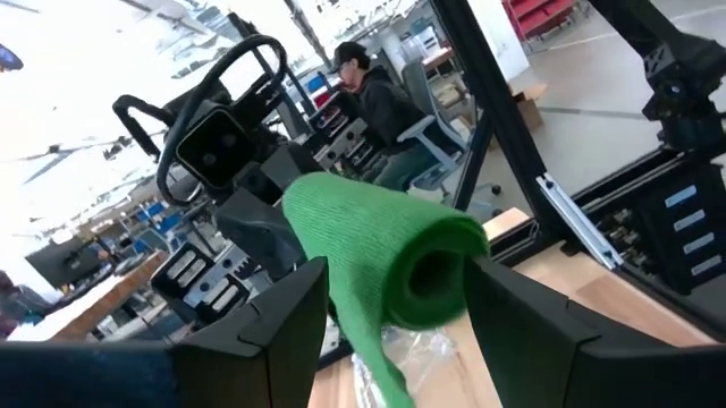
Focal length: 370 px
The distance from the camera to the spot at pixel column 695, row 65 comes out to 0.487 meters.
Of the spot at pixel column 35, row 77 and the spot at pixel column 537, row 198, the one farther from the camera is the spot at pixel column 35, row 77.
From the lens, the spot at pixel column 62, row 39 is about 3.462 meters away.
From the viewpoint of this photo, the spot at pixel column 665, row 98 is 0.527 meters away.
The spot at pixel column 530, row 270 appears at a camera distance of 0.551 meters.
